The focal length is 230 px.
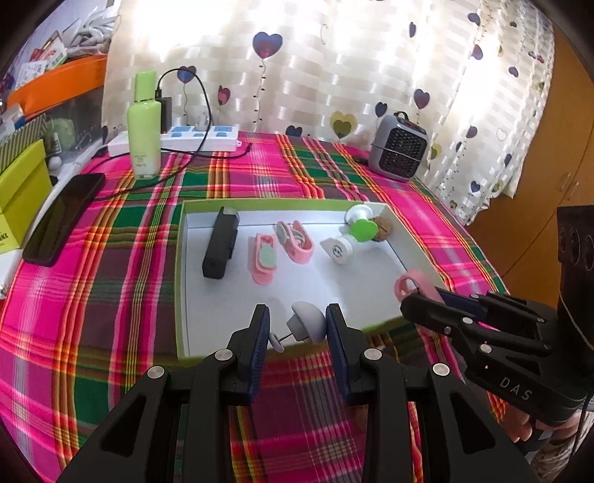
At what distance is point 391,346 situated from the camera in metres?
0.179

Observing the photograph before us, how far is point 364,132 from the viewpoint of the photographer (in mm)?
532

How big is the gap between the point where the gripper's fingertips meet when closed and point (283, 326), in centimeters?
4.9

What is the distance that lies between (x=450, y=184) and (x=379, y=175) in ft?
1.929

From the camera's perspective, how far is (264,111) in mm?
448

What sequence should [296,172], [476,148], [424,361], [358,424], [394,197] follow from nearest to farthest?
[358,424]
[424,361]
[296,172]
[394,197]
[476,148]

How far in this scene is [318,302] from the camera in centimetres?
19.5

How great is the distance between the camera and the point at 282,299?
189 millimetres

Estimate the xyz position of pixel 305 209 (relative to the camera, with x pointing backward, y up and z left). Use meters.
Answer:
(-0.245, 0.047, -0.010)

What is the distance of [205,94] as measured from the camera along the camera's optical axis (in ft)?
1.235

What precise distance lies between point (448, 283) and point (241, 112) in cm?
51.7

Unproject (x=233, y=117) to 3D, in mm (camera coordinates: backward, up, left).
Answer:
(-439, 305, 143)

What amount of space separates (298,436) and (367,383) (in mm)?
95

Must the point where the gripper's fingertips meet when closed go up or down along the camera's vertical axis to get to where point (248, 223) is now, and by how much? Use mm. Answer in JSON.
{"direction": "up", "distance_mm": 65}

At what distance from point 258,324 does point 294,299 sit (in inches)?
3.68

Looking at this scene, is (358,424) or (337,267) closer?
(358,424)

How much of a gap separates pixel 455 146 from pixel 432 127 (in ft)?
0.495

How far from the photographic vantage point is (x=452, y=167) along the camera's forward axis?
0.721m

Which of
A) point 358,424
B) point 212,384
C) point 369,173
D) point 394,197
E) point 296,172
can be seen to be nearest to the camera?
point 212,384

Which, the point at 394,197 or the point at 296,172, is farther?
the point at 394,197

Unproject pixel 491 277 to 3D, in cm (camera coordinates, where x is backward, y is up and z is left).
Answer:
(-29.6, -4.4, -34.8)

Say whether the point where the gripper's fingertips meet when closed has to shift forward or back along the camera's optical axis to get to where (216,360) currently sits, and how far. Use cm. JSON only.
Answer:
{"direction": "back", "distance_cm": 5.7}

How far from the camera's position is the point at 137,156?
0.230 meters

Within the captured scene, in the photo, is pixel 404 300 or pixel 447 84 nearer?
pixel 404 300

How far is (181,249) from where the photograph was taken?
0.170 m

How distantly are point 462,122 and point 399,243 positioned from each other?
2.040 feet

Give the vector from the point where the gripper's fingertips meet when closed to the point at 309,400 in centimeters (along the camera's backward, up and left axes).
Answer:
(-0.6, -6.9, -0.9)
